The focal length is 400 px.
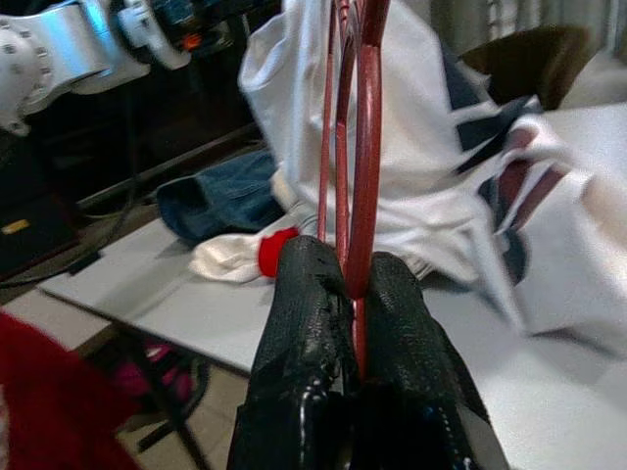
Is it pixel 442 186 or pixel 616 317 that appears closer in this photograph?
pixel 616 317

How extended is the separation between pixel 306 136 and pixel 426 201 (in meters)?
0.112

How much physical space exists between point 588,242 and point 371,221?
0.667 feet

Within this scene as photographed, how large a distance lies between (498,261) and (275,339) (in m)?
0.263

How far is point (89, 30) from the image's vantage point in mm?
274

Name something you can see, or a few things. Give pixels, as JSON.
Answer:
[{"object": "hanger", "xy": [367, 148]}]

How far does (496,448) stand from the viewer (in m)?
0.055

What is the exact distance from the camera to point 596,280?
0.220 meters

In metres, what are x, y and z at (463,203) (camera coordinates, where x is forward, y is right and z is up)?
(0.320, 0.123, 0.023)

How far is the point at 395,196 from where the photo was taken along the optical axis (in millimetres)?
322

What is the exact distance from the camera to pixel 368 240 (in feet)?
0.248

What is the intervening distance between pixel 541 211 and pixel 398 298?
0.705ft

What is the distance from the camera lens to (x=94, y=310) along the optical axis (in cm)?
46.0

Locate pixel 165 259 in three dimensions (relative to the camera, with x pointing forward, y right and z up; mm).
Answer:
(512, -187, -36)

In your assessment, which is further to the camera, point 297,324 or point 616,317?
point 616,317

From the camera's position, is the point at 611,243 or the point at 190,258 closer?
the point at 611,243

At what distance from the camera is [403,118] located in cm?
30.8

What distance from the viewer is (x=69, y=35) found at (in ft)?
0.885
